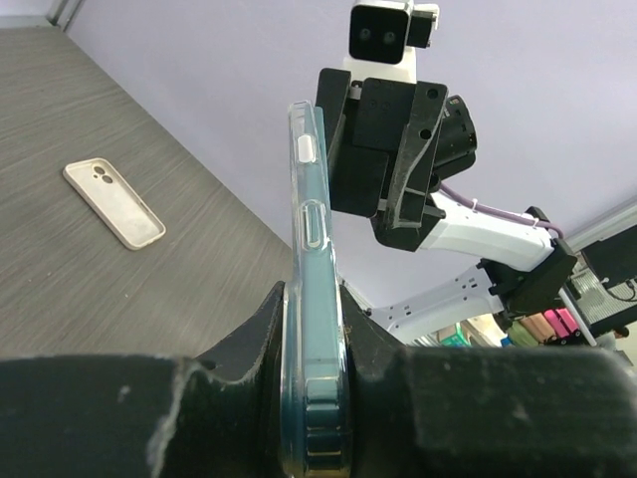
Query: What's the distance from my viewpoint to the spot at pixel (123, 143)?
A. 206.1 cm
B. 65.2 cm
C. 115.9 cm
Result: B
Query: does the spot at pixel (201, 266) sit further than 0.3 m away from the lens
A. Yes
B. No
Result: A
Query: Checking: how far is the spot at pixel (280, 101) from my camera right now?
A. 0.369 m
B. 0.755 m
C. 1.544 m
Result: B
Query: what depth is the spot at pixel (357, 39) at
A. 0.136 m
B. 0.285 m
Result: B
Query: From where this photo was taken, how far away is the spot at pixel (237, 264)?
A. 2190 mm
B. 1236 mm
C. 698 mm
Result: C
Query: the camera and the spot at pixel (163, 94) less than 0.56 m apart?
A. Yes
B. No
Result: B
